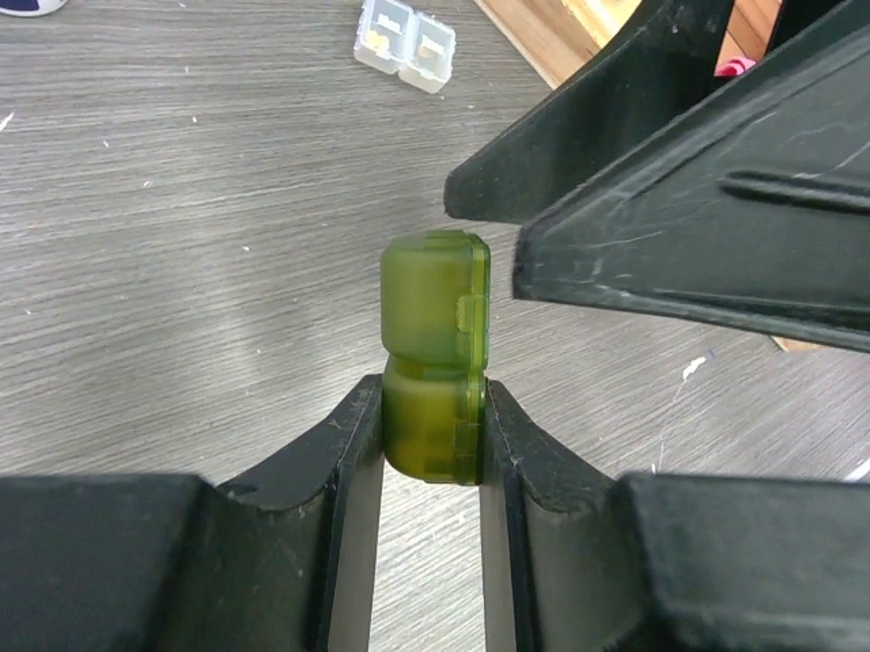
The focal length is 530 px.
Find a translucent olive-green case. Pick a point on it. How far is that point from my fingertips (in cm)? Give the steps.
Where the fingertips would meet: at (426, 388), depth ≈ 14.9 cm
Translucent olive-green case: at (437, 270), depth ≈ 11.2 cm
Forward = object depth − fingertip depth = 11.2 − 14.9 = -3.7 cm
Right of the fingertips ≈ 0.3 cm
Down from the fingertips ≈ -2.9 cm
Distance = √(forward² + right² + down²) = √((-3.7)² + 0.3² + (-2.9)²) = 4.7 cm
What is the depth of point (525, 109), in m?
0.37
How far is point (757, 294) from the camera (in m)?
0.09
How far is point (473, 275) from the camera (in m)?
0.11
